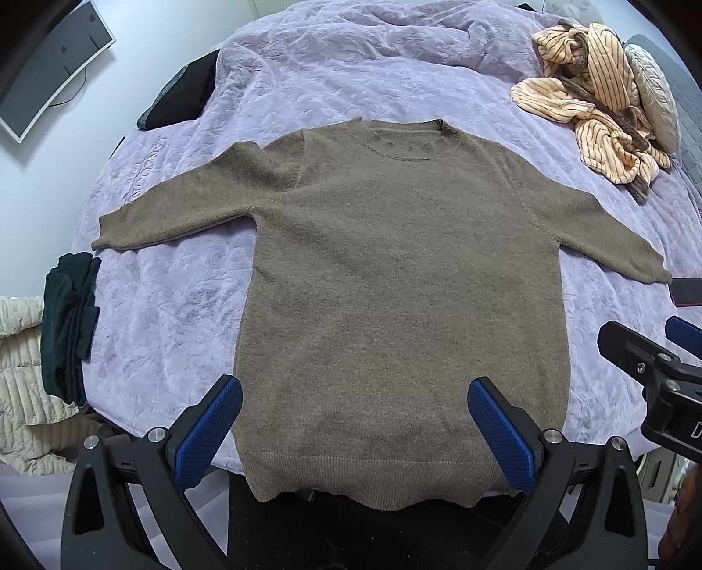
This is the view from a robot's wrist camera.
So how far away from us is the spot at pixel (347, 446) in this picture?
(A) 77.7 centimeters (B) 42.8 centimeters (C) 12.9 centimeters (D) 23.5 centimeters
(D) 23.5 centimeters
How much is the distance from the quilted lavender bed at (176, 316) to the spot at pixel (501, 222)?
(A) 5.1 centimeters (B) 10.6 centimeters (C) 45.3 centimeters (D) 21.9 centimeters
(C) 45.3 centimeters
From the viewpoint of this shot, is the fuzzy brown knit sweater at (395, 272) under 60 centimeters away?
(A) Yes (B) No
(A) Yes
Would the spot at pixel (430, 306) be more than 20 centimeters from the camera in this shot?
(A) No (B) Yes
(B) Yes
